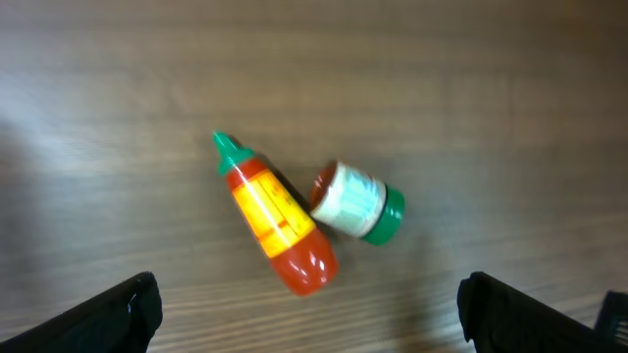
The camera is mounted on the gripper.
Q: How distant is the sauce bottle from the gripper fingertips? Give it in metres. A rough figure will do.
A: The Euclidean distance from the gripper fingertips to the sauce bottle is 0.21 meters.
Q: Is the green-capped jar sitting left or right of the fingertips?
A: With the gripper as reference, the green-capped jar sits to the right.
Q: how far away is the green-capped jar from the camera in this shot
Give it in metres. A rough figure will do.
A: Looking through the camera, the green-capped jar is about 0.31 meters away.
